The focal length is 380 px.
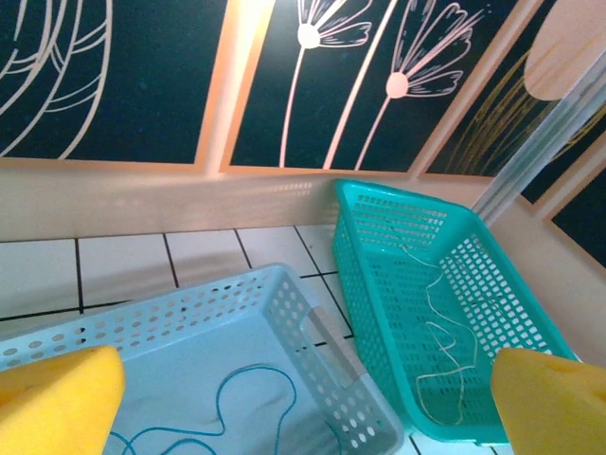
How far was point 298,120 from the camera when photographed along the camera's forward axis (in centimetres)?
45.1

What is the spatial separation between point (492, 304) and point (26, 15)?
0.604 m

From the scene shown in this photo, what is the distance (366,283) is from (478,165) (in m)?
0.429

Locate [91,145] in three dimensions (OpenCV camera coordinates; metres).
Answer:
(-0.208, -0.083, 0.368)

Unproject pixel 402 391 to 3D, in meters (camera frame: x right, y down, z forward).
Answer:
(0.088, 0.139, 0.321)

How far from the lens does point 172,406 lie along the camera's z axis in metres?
0.344

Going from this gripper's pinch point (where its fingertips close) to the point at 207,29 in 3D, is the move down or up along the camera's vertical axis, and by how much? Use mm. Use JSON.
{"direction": "up", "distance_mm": 214}

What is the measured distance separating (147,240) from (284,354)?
0.223 metres

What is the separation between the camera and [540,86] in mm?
592

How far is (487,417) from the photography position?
452mm

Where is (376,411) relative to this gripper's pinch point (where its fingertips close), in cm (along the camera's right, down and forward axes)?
(6.6, 12.8, 23.8)

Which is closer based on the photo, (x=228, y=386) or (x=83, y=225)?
(x=228, y=386)

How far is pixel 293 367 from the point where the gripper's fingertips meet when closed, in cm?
34.2

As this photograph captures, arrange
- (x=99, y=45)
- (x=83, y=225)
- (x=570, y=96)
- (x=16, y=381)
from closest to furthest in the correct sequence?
(x=16, y=381) < (x=99, y=45) < (x=83, y=225) < (x=570, y=96)

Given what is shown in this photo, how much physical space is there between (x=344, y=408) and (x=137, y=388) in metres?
0.196

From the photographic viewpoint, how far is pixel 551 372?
0.251ft

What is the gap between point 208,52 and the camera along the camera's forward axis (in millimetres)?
350

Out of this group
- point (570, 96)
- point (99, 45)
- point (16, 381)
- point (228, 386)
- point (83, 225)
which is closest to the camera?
point (16, 381)

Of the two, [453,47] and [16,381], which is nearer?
[16,381]

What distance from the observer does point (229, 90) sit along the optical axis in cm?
38.7

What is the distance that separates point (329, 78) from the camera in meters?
0.425

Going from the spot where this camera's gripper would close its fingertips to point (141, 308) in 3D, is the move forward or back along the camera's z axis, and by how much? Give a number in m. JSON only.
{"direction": "forward", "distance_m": 0.230}

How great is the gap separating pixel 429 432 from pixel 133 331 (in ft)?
0.879

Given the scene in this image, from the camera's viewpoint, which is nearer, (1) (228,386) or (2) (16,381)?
(2) (16,381)

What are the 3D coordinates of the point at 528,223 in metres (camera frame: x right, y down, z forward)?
(0.451, -0.013, 0.736)

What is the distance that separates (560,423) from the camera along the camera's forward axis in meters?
0.072

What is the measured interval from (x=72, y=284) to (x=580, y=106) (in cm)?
80.3
